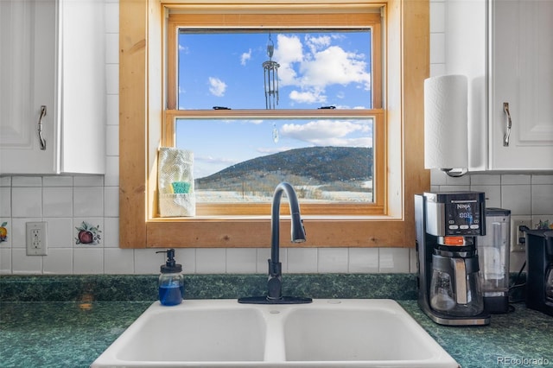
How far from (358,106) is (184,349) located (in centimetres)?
119

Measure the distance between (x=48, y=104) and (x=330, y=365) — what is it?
42.3 inches

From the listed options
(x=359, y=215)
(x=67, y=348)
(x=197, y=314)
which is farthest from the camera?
(x=359, y=215)

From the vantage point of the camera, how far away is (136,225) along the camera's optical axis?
1.42m

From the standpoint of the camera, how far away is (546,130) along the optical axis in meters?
1.14

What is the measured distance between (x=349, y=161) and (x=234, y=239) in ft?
2.04

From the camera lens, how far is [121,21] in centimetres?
143

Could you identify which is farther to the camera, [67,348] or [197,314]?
[197,314]

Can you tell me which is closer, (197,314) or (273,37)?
(197,314)

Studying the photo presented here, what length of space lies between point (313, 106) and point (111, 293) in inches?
43.6

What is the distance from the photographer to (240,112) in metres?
1.64

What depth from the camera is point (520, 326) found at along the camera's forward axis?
3.79ft

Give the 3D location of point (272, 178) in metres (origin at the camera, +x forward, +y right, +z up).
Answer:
(1.67, -0.02, 0.02)

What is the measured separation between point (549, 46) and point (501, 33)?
160 millimetres

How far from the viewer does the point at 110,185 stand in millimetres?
1445

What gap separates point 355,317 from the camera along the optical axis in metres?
1.31

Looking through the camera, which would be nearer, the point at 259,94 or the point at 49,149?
the point at 49,149

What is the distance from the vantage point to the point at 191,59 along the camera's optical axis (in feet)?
5.57

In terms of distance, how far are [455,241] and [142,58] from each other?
126cm

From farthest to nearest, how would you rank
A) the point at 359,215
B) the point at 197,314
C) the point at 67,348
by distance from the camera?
the point at 359,215
the point at 197,314
the point at 67,348

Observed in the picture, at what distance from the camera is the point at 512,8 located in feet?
3.75

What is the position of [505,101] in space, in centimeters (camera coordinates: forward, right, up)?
(113, 68, 25)

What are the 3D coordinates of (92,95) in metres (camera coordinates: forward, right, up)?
(1.35, -0.65, 0.31)
